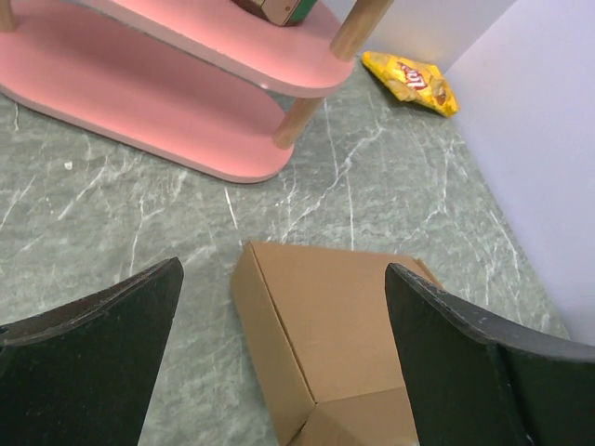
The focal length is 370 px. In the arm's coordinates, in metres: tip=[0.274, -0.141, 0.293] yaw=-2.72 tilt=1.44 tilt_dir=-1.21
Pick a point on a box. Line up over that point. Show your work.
Box: pixel (310, 304)
Spot straight below the gripper: (168, 371)
Error right in the picture ≈ 0.103 m
Error up in the picture ≈ 0.053 m
Picture right, in the arm's axes = (cos(yaw), sin(yaw)) = (cos(-2.72), sin(-2.72)) = (-0.912, -0.409)
Picture up, in the arm's axes = (-sin(yaw), cos(yaw)) = (0.409, -0.912)
Move = error right · picture right + error up · picture up = 0.103 · (-0.912, -0.409) + 0.053 · (0.409, -0.912) = (-0.072, -0.090) m
Target = tip + move = (0.274, -0.141) + (-0.072, -0.090) = (0.202, -0.231) m
Length of the move = √((-0.072)² + (-0.090)²) = 0.115 m
Lined up before the move (within 0.02 m)? 0.115 ≥ 0.02, so no
